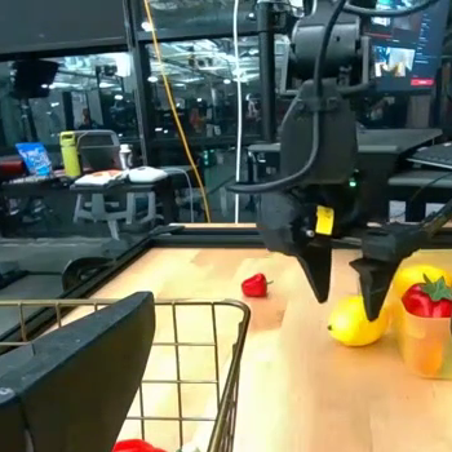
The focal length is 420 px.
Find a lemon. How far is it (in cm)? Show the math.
Location: (357, 331)
Endpoints: (332, 311), (383, 333)
Apparent span = √((383 - 332)² + (333 - 311)²) = 56 px
Real span ≈ 5.9 cm
Depth = focal length · real span / apparent span = 420 · 5.9 / 56 = 44.2 cm
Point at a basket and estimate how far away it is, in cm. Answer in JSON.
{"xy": [164, 400], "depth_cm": 38.3}
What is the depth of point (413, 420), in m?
0.340
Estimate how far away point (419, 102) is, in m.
1.677
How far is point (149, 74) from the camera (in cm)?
321.2
